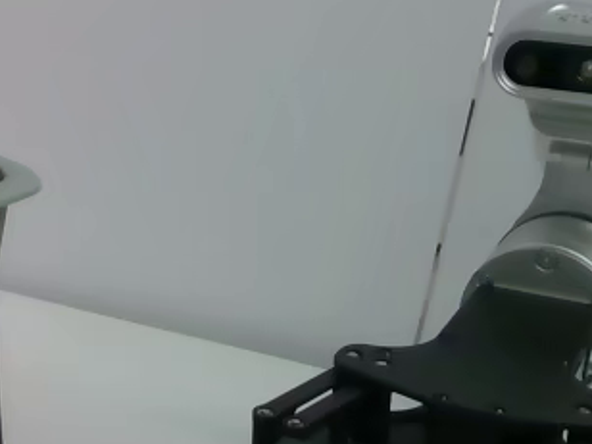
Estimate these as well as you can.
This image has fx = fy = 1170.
Prompt: I need the actual distance from the surface at (85, 296) to the surface at (295, 4), not the on-screen one. (in meters) Round it. Just the number.
Response: 0.27

Prompt: Tell me which of the surface at (200, 381) and the surface at (279, 352) sits nearer to the lens.
Response: surface at (200, 381)

Prompt: Say the depth of the surface at (379, 260). (in meters) Round it. Just the number.
Response: 0.86

Prompt: Report the point-to-point distance between the surface at (379, 260) and the surface at (289, 98). (in meters) Round it. Just the number.
Response: 0.14

Prompt: Report the depth value at the surface at (85, 296). (in meters) Round it. Just the number.
Response: 0.89

Prompt: If I'm looking through this camera, how far away is the surface at (477, 102)? (in meters) Round it. Just the number.
Response: 0.83

Prompt: Taking depth into account, what's the distance between the surface at (200, 381) and the surface at (477, 102)? (in meters) Round it. Just the number.
Response: 0.28

Prompt: How far back from the lens is the surface at (289, 98)? (in meters) Round it. Just the number.
Response: 0.85

